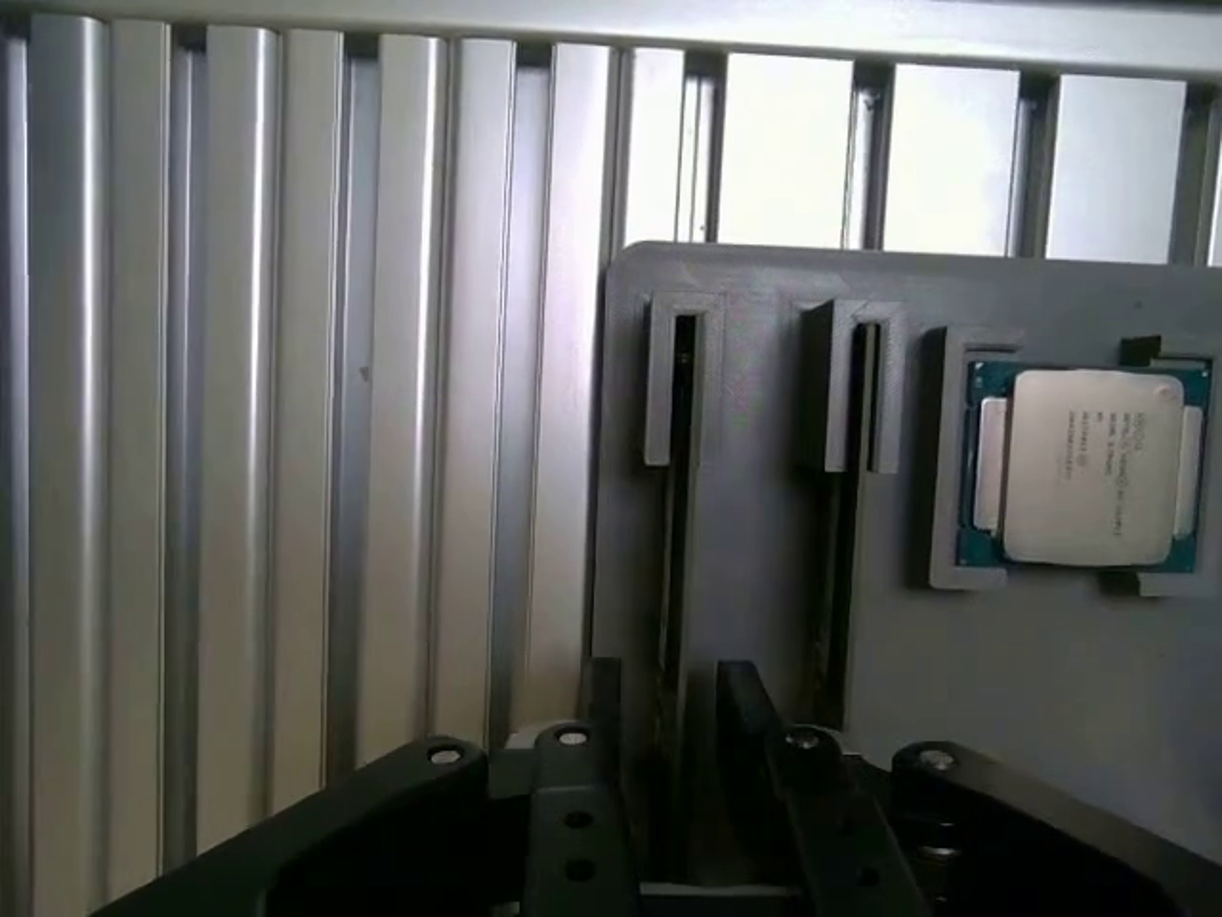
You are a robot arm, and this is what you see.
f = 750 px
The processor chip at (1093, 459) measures 1.5 inches across.
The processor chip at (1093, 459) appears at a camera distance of 6.3 inches.
